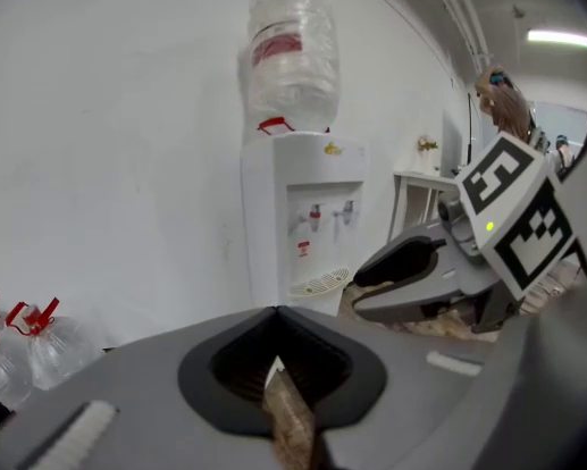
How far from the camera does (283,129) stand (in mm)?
377

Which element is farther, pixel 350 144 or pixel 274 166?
pixel 350 144

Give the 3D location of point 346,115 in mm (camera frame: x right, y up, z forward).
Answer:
(259, 541, 672)

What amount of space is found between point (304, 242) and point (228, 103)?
0.487m

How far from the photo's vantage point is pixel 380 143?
85.3 cm

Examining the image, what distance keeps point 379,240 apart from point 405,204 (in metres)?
0.296

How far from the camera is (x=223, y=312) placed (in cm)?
67.0

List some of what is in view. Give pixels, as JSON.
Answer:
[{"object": "bottle", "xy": [292, 56]}]

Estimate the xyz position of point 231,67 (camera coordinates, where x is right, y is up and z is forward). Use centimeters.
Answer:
(-18.1, 53.6, 37.6)

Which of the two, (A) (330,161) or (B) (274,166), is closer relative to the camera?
(B) (274,166)

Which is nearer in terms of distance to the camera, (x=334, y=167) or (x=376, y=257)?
(x=376, y=257)

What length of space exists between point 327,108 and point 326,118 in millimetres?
30

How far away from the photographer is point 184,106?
14.14 inches

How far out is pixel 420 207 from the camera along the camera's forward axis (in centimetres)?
139.0

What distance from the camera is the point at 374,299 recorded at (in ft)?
0.474

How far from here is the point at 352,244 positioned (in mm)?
524

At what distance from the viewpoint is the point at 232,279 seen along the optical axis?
2.107 ft

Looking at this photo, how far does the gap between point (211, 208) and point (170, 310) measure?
45.0 centimetres
